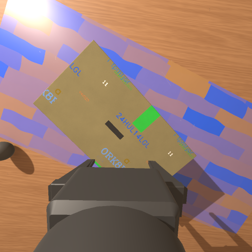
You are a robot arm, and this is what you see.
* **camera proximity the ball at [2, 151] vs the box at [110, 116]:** the box
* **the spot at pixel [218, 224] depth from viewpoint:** 29.7 cm
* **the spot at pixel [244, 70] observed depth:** 23.6 cm
